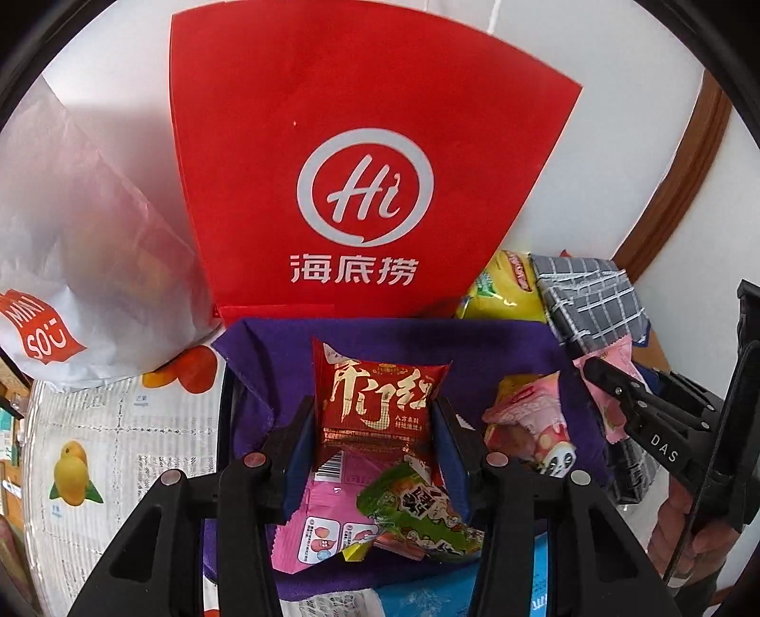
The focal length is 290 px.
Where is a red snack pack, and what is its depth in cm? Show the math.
Position in the image: (370, 406)
Opposite edges: (316, 402), (429, 424)
Span in the image = √((429 − 316)² + (424 − 402)²) = 115 px
True span ≈ 4.4 cm
Depth = focal length × true span ÷ span in the image = 290 × 4.4 ÷ 115 = 11.1 cm
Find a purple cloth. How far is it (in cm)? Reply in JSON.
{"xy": [267, 352], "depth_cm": 24.0}
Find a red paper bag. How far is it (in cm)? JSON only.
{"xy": [362, 151], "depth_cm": 13.9}
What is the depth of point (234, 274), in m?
0.194
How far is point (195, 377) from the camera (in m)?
0.226
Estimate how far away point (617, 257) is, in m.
0.436
